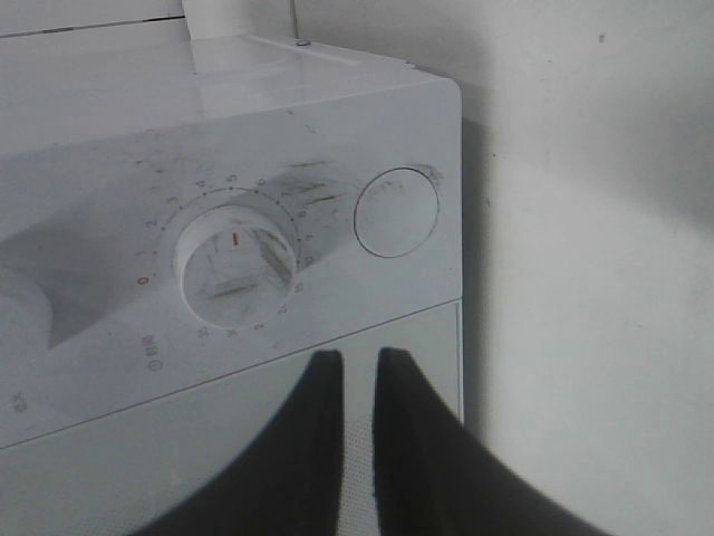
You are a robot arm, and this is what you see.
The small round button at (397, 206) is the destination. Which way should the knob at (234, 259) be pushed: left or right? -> right
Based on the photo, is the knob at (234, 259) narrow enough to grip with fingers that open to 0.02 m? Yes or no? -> no
